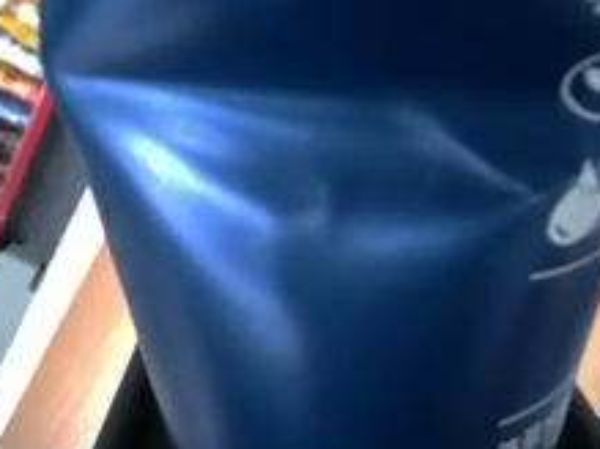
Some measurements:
**Question:** What is the distance between the camera and point (91, 354) in metres?
**Answer:** Roughly 0.532 m.

**Question:** distance camera point (343, 4)
Answer in metres.
**Answer:** Roughly 0.047 m.

**Question:** Point (102, 162) is less than 0.1 m from camera, true? True or false?
**Answer:** True.

**Question:** Estimate the distance from the camera to point (330, 105). Answer in metres.
**Answer:** Roughly 0.049 m.

**Question:** What's the distance from my viewpoint to point (541, 420) in metres?
**Answer:** Roughly 0.061 m.

**Question:** If you measured from the camera, would point (83, 379) or point (527, 149) be closer?
**Answer:** Point (527, 149).

**Question:** Estimate, in the real 3D scene, the distance from point (102, 162) to point (330, 105). Answer in metres.
**Answer:** Roughly 0.014 m.

